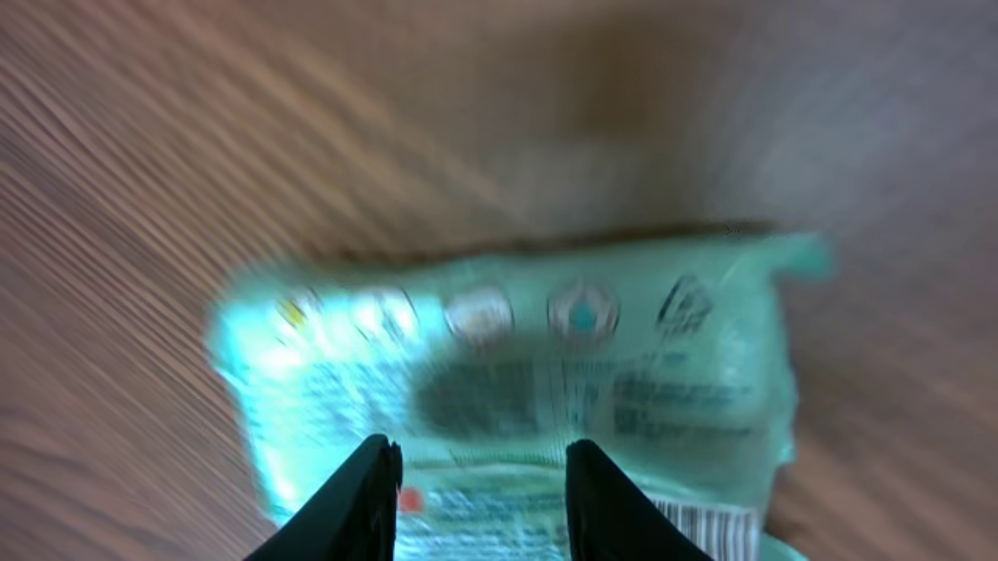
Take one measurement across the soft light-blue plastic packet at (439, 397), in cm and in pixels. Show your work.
Physical size ~ 14.4 cm
Opposite edges: (234, 397), (796, 397)
Size in pixels = 796 - 234 = 562 px
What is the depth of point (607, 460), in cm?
8.1
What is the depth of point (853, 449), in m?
0.104
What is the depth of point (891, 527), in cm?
10.6
